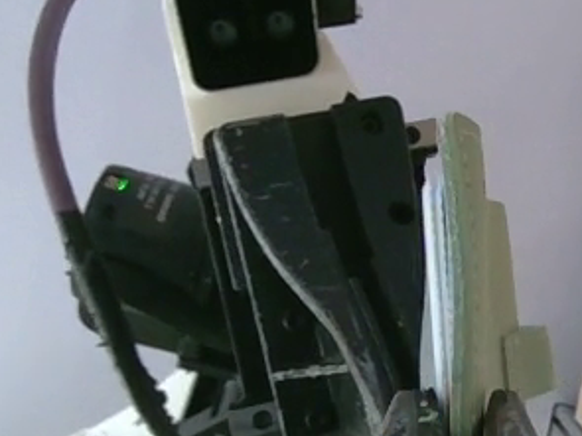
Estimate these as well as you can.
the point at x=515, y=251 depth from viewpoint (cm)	79
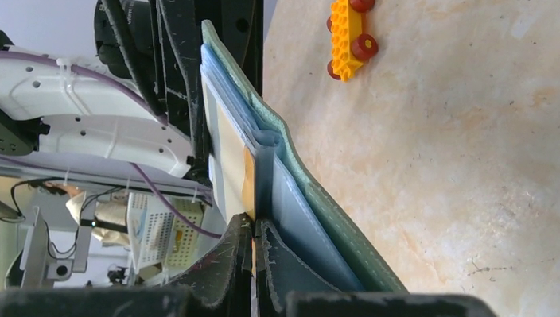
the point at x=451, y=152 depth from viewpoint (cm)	28
